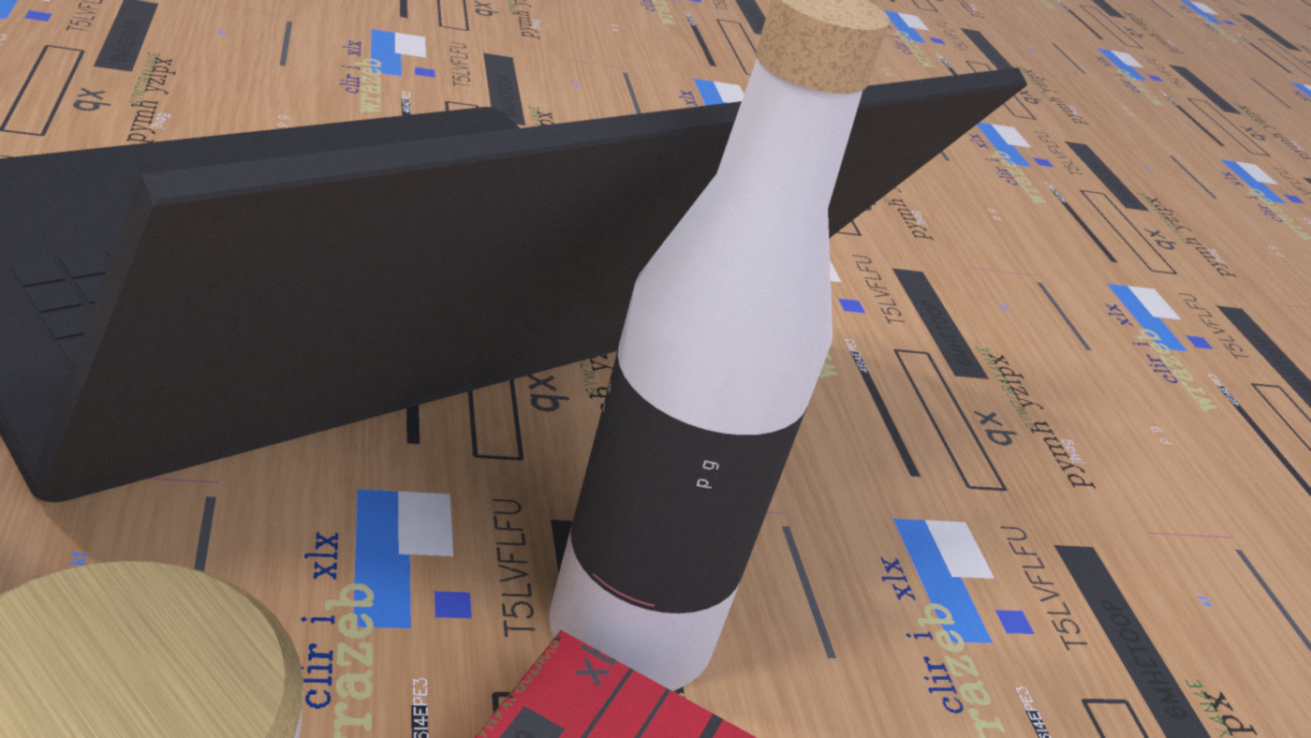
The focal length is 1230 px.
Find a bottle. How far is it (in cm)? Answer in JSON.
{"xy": [718, 360], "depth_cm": 33.7}
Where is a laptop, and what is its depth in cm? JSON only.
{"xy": [357, 267], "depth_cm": 34.4}
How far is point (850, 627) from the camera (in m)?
0.465
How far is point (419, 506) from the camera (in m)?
0.464
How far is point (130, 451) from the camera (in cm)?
41.0
